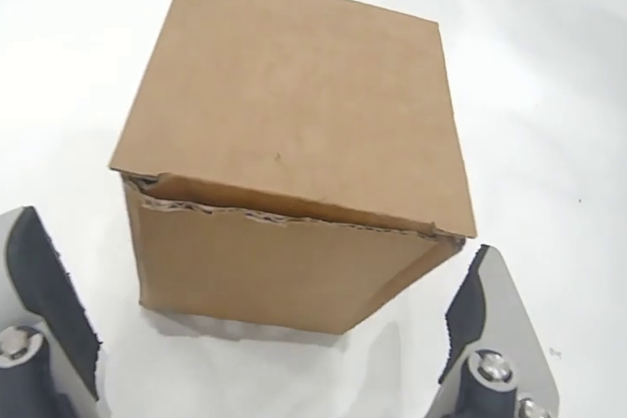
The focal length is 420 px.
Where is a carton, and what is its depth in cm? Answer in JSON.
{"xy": [292, 155], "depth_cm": 9.4}
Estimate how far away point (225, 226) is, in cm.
9.8
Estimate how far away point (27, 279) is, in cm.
8.9
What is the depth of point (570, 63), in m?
0.280
